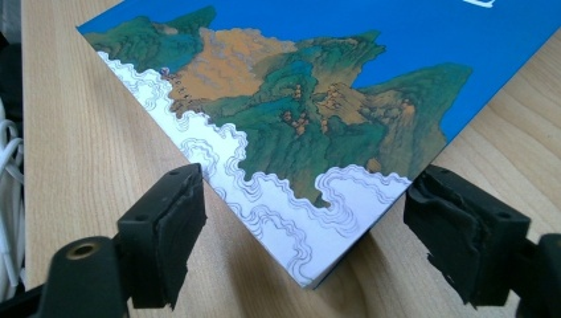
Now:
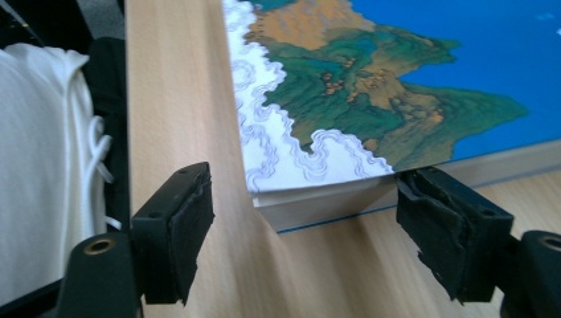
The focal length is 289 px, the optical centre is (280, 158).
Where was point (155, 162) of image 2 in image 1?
[49, 156]
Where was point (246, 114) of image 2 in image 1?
moved
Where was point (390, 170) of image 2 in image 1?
moved
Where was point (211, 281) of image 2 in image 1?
hidden
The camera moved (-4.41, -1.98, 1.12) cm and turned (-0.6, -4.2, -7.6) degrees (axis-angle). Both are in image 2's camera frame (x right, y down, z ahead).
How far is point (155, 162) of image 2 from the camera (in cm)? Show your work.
Same point in image 1: (49, 156)
Lens distortion: small
With the camera's turn undone = (49, 156) rotated by (0.6, 4.2, 7.6) degrees = (84, 126)
Parallax in x = 84 - 155 = -71 px
Pixels from centre = 84 - 280 = -196 px
Depth = (focal length * move right - pixels from centre * move ahead) / parallax = (289 * (-4.41) - (-196) * 1.12) / (-71) = (-1274.49 - (-219.52)) / (-71) = -1054.97 / (-71) = 14.9 cm
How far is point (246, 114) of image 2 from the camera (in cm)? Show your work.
Same point in image 1: it moved, so can't triangulate
Estimated depth: about 9.7 cm
